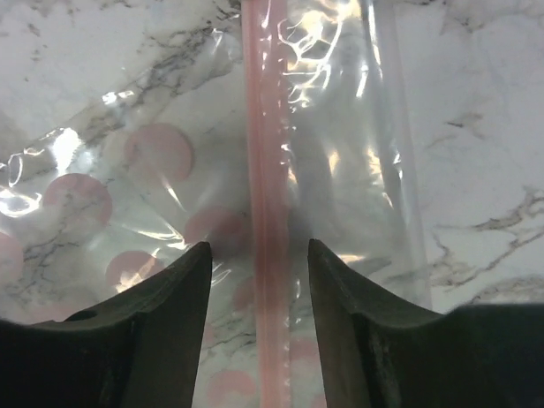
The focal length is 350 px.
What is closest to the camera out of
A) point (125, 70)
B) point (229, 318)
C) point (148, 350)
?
point (148, 350)

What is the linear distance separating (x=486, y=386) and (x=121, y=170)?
139 millimetres

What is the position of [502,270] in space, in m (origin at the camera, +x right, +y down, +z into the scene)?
(0.111, 0.032, 0.164)

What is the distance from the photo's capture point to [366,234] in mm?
154

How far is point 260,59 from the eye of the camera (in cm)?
12.8

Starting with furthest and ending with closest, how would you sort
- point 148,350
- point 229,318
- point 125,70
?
1. point 229,318
2. point 125,70
3. point 148,350

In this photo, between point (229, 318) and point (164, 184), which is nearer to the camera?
point (164, 184)

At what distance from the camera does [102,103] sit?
0.131 metres

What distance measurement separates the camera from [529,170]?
0.147 m

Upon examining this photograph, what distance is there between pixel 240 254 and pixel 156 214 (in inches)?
1.58

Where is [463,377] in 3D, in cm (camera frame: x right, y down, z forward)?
(1.9, 1.8, 3.5)

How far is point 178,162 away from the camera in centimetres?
14.0

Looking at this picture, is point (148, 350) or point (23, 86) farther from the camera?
point (23, 86)

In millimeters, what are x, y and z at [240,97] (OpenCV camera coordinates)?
(-12, -41, 132)

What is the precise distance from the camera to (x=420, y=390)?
45 millimetres

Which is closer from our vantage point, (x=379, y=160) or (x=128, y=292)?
(x=128, y=292)

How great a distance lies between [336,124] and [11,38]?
0.401ft

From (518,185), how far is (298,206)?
97mm

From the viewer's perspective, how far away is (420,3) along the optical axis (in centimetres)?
12.4

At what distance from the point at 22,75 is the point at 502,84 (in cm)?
18.3

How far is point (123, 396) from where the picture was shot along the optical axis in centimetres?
6.7

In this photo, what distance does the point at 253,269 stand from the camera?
0.158m
